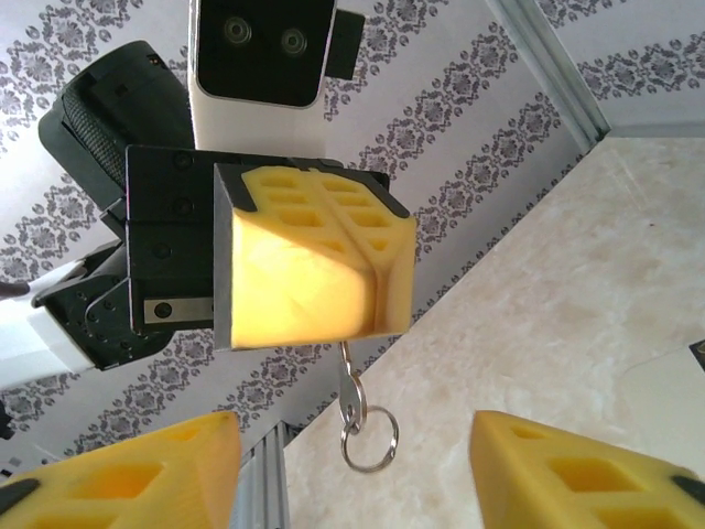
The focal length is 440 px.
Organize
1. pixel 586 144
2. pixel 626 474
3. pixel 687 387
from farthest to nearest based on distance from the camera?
pixel 586 144 > pixel 687 387 > pixel 626 474

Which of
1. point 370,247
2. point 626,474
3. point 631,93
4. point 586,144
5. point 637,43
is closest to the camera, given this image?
point 626,474

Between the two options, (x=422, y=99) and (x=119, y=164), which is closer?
(x=119, y=164)

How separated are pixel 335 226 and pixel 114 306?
0.579ft

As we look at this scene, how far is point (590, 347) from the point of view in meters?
0.425

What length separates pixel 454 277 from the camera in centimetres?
75.6

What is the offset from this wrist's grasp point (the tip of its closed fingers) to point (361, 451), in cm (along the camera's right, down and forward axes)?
(1.1, 20.1, 46.7)

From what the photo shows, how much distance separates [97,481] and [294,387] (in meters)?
0.711

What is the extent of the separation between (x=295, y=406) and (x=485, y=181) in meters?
0.505

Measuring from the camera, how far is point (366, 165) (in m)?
0.674

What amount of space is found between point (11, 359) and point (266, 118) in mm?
230

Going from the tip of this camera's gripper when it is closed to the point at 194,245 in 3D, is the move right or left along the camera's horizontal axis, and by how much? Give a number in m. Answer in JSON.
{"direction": "left", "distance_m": 0.056}

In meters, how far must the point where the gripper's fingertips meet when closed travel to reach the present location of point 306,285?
0.034

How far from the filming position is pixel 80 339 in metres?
0.245

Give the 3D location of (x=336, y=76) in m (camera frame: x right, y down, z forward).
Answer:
(-0.006, -0.071, 0.159)

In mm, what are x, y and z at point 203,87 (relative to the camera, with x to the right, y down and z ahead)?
(-49, -59, 140)

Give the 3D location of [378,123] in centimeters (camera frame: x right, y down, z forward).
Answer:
(3.9, -22.1, 65.9)

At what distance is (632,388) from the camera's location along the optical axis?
283 mm

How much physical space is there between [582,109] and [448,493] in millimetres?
612

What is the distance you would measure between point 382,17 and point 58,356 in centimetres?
59.1

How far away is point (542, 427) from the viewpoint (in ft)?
0.267

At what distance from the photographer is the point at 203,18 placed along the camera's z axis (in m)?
0.130

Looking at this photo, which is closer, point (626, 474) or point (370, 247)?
point (626, 474)

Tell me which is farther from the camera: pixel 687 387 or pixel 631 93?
pixel 631 93

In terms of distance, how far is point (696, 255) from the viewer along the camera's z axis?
41.2 centimetres

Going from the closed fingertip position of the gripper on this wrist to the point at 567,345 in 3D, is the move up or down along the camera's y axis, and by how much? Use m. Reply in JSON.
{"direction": "down", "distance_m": 0.044}

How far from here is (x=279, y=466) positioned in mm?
673
